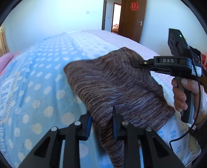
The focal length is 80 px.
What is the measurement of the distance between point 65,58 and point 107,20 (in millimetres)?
4192

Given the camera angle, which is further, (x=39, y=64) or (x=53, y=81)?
(x=39, y=64)

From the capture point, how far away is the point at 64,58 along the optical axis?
0.308 metres

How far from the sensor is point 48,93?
0.191 metres

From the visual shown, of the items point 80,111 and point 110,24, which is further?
point 110,24

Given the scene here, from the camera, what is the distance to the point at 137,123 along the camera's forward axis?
0.117 meters

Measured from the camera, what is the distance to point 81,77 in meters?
0.141

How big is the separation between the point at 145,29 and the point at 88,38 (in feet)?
6.478

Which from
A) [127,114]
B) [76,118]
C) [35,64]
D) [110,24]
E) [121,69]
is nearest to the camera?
[127,114]

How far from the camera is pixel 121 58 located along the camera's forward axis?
0.206 m

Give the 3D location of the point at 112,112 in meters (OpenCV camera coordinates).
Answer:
(0.015, 0.033, 0.100)

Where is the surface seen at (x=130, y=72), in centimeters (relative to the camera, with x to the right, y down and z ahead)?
(7.1, -3.8, 18.0)

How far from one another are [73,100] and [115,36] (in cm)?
76.4

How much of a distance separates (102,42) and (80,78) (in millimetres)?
440

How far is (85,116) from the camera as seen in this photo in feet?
0.295

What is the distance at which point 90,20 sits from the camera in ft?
4.867

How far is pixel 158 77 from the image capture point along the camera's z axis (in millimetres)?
262
